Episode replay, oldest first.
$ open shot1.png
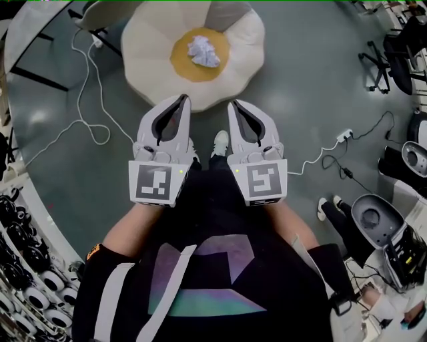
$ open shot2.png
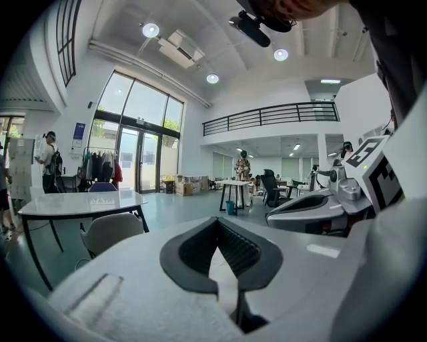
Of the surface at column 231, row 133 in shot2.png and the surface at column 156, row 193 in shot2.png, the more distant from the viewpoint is the surface at column 231, row 133 in shot2.png.
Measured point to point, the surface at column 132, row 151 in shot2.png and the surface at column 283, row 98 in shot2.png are 5.87 m apart.
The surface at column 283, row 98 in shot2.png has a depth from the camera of 2.98 m.
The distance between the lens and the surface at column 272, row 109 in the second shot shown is 3.25 m.
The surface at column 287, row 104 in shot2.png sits 2.86 m from the camera.
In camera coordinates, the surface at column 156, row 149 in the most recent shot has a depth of 3.58 m.
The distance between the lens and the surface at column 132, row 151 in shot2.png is 2.88 m.
